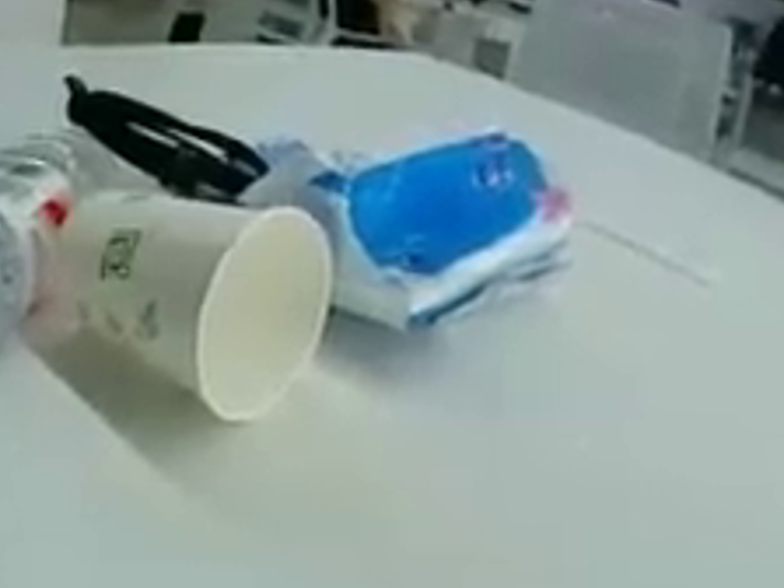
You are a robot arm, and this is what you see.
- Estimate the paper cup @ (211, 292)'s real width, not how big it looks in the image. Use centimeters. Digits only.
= 5.9
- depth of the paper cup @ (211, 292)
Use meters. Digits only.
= 0.215
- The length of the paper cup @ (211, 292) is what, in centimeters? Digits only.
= 9.5
